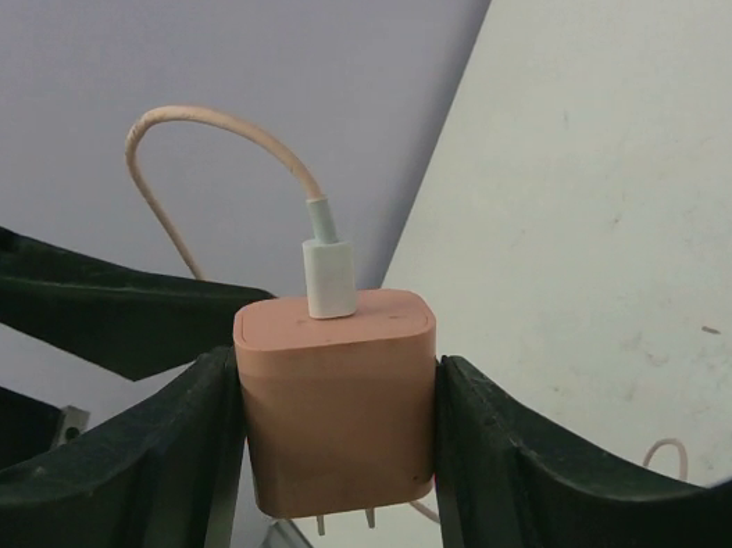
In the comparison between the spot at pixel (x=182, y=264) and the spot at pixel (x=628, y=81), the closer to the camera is the spot at pixel (x=628, y=81).
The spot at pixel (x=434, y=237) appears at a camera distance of 68.4 cm.
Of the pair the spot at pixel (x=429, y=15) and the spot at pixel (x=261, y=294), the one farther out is the spot at pixel (x=429, y=15).
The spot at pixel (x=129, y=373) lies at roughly 19.9 cm from the camera.
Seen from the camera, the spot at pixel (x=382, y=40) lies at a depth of 70.7 cm.
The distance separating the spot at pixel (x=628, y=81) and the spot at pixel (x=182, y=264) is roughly 46.1 cm.
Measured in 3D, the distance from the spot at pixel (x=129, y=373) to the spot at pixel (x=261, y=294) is 6.4 cm.
